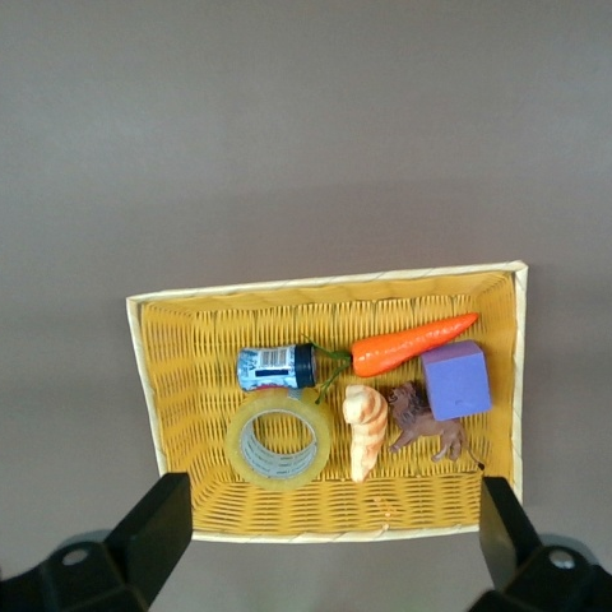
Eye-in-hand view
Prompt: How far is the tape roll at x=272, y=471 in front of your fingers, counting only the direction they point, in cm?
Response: 36.3 centimetres

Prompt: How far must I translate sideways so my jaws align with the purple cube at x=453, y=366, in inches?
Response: right: 3.7 inches

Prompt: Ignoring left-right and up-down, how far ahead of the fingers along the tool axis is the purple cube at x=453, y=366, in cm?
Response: 32.8 centimetres

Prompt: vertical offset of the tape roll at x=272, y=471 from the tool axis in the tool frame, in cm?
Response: down: 16.3 centimetres

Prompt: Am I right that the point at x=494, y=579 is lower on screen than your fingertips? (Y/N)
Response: Y

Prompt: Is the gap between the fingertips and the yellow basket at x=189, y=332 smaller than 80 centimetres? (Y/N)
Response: Y

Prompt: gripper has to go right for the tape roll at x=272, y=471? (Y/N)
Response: N

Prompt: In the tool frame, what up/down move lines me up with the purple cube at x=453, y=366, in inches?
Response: down: 1.5 inches

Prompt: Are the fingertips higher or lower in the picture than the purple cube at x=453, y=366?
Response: lower

